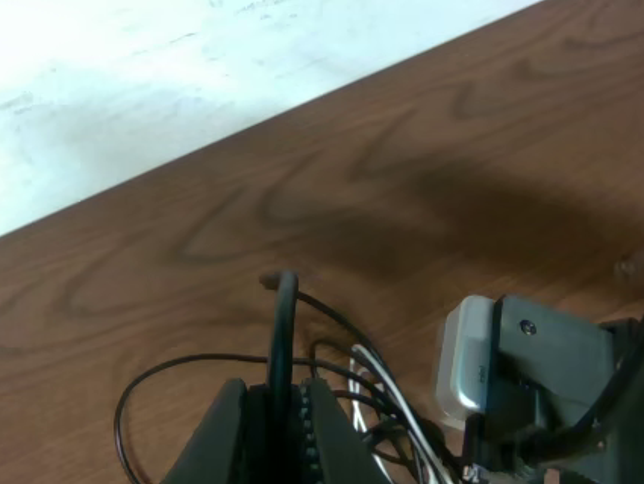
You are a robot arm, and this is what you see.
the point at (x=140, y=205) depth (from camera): 18.9in.
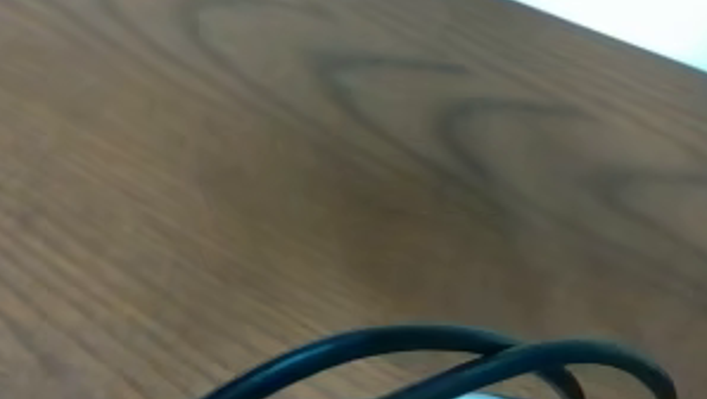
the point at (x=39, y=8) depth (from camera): 23.5in.
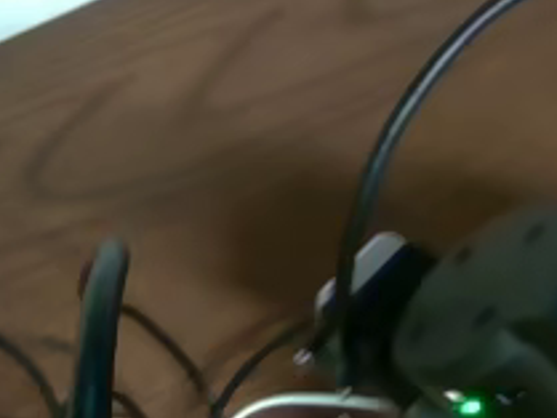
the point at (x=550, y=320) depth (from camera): 8.0in.
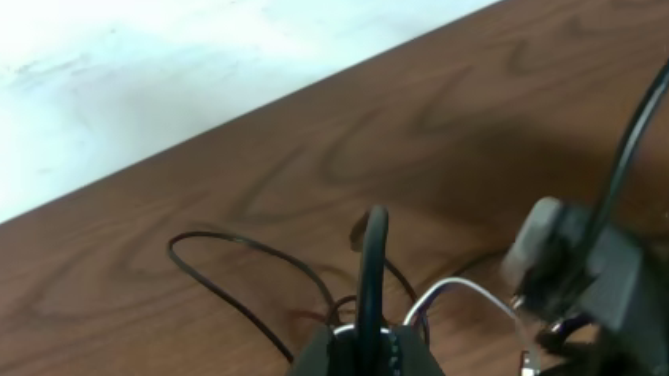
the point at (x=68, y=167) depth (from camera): 19.2in.
